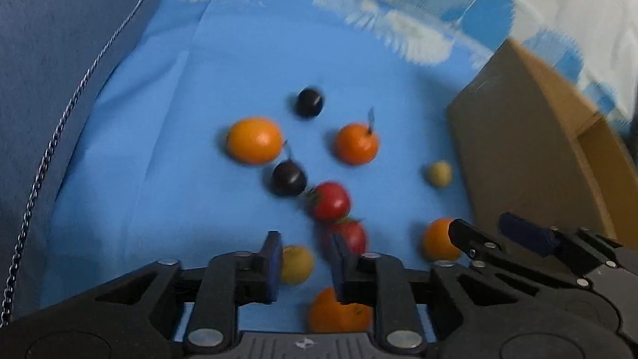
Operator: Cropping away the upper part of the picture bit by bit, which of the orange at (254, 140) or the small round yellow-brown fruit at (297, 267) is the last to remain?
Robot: the small round yellow-brown fruit
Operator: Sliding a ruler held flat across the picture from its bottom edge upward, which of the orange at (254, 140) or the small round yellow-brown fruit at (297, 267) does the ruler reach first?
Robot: the small round yellow-brown fruit
